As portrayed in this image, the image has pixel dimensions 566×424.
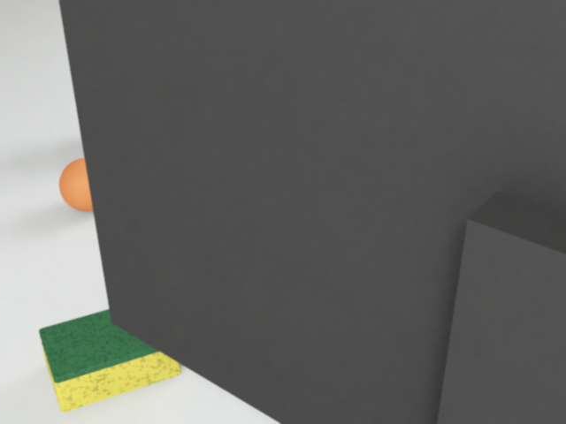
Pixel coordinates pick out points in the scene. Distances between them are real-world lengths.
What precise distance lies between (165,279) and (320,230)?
0.464ft

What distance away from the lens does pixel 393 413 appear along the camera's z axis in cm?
38.9

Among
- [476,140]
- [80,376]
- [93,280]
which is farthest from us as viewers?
[93,280]

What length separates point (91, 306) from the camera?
2.208 ft

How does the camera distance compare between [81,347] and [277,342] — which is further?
[81,347]

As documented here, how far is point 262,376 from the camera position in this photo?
448 mm

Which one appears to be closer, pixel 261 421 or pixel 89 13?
pixel 89 13

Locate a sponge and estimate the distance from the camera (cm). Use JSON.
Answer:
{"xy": [99, 360], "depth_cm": 56.2}

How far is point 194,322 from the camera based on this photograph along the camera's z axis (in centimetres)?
46.9

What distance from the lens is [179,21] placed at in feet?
1.19

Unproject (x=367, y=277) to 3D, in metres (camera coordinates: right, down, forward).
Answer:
(0.040, 0.031, 0.358)

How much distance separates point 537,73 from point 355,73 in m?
0.08

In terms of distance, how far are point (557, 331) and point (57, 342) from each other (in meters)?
0.41

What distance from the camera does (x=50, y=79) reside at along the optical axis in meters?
1.12

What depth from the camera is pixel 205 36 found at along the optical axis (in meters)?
0.36

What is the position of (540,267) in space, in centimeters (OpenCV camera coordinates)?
(9.0, 1.9, 26.5)

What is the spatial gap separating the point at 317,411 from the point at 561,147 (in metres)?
0.22

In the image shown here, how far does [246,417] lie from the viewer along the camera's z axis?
0.56 metres
